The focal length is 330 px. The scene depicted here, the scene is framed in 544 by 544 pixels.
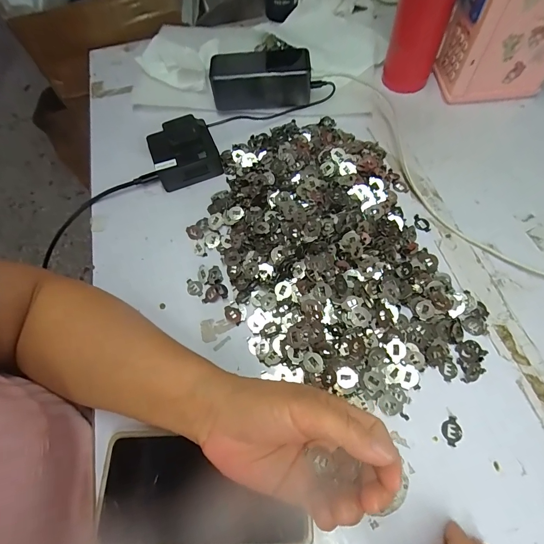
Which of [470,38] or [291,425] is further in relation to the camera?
[470,38]

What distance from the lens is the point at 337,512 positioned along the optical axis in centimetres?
20.1

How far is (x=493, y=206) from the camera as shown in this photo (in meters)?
0.38

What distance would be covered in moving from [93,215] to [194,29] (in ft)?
1.30

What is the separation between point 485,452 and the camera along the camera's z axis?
0.27 m

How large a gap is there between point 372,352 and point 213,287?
0.17m

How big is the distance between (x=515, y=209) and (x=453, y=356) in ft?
0.65

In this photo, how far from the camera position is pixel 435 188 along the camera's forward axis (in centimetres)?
39.3

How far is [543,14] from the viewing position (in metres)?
0.37

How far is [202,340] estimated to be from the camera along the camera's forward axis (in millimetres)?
327

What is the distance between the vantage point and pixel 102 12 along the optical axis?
0.55 metres

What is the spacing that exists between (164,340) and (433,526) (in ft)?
0.83

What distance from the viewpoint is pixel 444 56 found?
1.506 feet

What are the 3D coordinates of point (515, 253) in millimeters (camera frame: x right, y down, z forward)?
(259, -20, 351)

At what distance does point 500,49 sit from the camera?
1.303 ft

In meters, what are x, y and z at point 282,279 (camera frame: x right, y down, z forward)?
(0.011, 0.008, 0.334)

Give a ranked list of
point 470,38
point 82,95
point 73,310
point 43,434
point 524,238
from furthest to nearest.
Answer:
point 82,95 → point 470,38 → point 524,238 → point 73,310 → point 43,434

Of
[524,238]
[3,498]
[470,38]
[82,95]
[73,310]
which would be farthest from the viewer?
[82,95]

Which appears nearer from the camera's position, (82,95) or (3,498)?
(3,498)

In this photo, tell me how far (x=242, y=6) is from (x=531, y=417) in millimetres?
720

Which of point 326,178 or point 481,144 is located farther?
point 481,144

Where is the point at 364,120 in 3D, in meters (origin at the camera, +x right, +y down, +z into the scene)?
(0.125, -0.205, 0.448)

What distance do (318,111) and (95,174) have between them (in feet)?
1.55
